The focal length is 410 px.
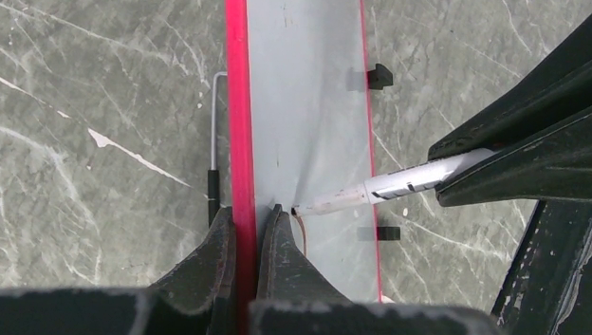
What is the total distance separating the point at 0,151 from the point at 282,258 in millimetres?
338

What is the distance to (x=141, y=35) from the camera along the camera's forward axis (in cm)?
36.9

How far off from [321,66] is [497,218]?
1.010 ft

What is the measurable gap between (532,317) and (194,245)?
0.360 m

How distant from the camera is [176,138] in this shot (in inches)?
14.47

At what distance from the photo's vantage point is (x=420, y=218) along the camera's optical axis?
0.422 meters

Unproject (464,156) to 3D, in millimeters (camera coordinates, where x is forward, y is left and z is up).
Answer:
(150, -61, 4)

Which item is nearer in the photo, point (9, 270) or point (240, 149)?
point (240, 149)

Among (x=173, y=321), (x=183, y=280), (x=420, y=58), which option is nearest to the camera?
(x=173, y=321)

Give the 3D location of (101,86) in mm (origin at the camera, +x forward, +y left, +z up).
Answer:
(355, 172, 72)

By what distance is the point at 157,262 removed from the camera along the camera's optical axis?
0.352 m

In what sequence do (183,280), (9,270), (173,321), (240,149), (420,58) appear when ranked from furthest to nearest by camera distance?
(420,58) → (9,270) → (240,149) → (183,280) → (173,321)

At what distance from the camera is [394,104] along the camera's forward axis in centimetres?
42.8

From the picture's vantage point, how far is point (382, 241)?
16.07 inches

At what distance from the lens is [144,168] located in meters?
0.357

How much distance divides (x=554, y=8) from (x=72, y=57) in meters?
0.532

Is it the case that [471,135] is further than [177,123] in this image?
No

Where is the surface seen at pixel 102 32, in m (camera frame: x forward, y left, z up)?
(0.360, 0.174, 0.121)

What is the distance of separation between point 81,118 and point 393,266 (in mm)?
322

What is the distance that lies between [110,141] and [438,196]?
295 millimetres

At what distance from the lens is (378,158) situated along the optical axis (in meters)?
0.416

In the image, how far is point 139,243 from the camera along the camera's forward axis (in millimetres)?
350

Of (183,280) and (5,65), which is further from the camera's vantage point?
(5,65)
